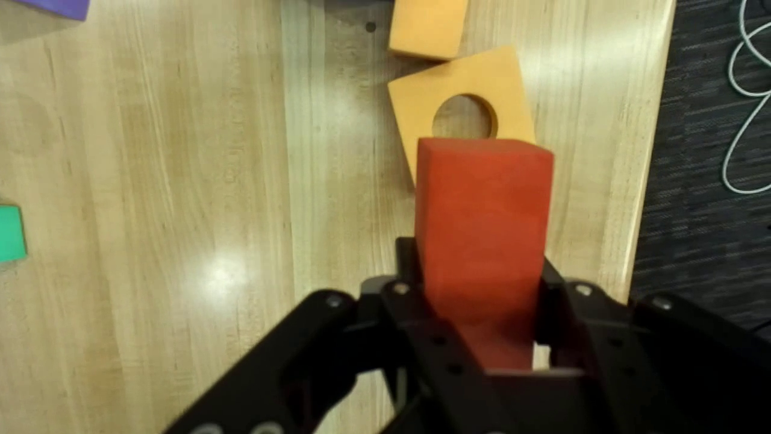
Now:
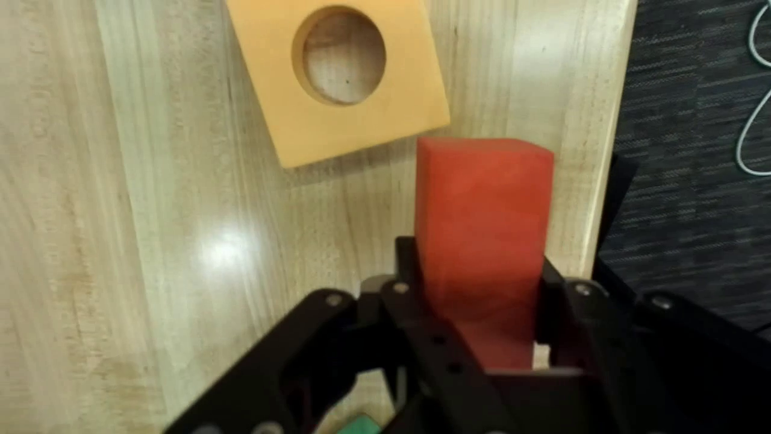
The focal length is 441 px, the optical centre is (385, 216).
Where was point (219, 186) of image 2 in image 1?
[360, 216]
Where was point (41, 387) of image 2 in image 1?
[201, 377]
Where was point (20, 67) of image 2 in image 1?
[222, 133]
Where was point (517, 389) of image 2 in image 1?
on the gripper
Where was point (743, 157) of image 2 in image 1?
[729, 177]
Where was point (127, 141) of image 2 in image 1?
[295, 185]
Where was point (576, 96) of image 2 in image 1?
[621, 149]
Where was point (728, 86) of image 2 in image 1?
[712, 113]
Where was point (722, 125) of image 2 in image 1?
[708, 148]
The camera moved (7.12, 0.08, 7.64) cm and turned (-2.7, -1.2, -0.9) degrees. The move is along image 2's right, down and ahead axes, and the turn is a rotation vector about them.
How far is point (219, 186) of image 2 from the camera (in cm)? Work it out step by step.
Match in image 1: (360, 216)
Lens distortion: small
Corrected for the turn = (360, 216) rotated by (2.7, 1.2, 0.9) degrees = (369, 195)
Disparity in x = 369 − 219 = 150 px
Pixels from centre = 369 − 385 = -16 px
Depth = (focal length × move right − pixels from centre × move ahead) ÷ disparity = (441 × 7.12 − (-16) × 7.64) ÷ 150 = (3139.92 − (-122.24)) ÷ 150 = 3262.16 ÷ 150 = 21.7 cm
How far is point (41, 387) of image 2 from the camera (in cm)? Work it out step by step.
Match in image 1: (201, 377)
Lens distortion: small
Corrected for the turn = (201, 377) rotated by (2.7, 1.2, 0.9) degrees = (212, 350)
Disparity in x = 212 − 41 = 171 px
Pixels from centre = 212 − 385 = -173 px
Depth = (focal length × move right − pixels from centre × move ahead) ÷ disparity = (441 × 7.12 − (-173) × 7.64) ÷ 171 = (3139.92 − (-1321.72)) ÷ 171 = 4461.64 ÷ 171 = 26.1 cm
